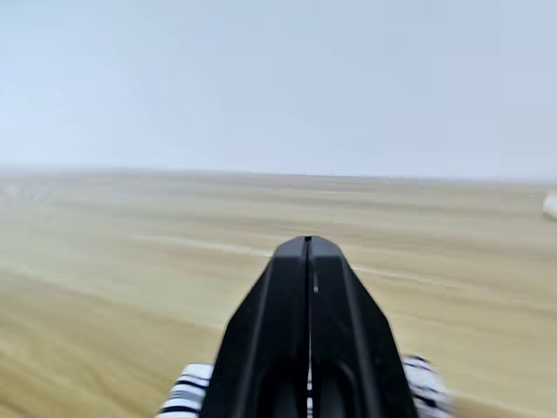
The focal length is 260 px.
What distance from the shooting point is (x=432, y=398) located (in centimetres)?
14.1

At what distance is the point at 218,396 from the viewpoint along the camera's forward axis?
49 millimetres

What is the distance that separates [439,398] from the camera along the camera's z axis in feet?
0.46

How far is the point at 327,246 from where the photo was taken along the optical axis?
0.268 ft
